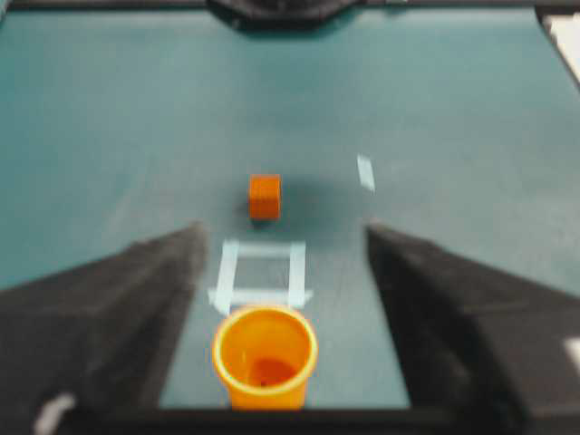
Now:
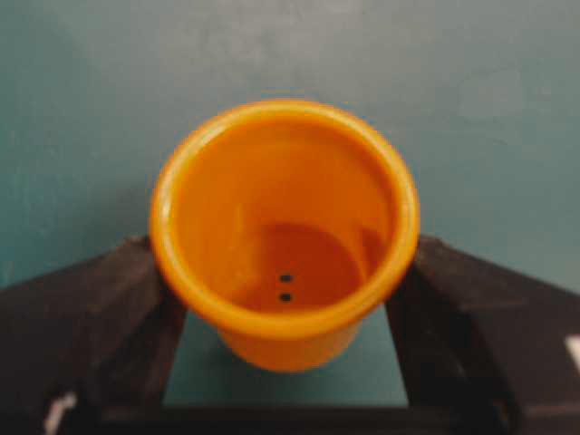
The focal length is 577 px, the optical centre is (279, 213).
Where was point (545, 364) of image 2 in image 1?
on the gripper
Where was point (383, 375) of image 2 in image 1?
out of view
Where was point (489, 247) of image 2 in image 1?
out of view
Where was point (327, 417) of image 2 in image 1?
on the gripper
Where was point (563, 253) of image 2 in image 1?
out of view
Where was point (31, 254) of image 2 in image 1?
out of view
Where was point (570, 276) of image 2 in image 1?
out of view
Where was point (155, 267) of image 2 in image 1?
on the gripper
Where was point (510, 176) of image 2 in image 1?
out of view
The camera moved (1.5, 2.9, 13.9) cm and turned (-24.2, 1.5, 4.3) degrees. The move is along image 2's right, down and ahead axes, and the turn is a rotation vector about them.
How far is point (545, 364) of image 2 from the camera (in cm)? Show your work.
Same point in image 1: it moves with the camera, so can't triangulate
Depth: about 7.3 cm
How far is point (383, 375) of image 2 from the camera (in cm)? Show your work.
Same point in image 1: out of view, so can't triangulate
Depth: about 17.7 cm
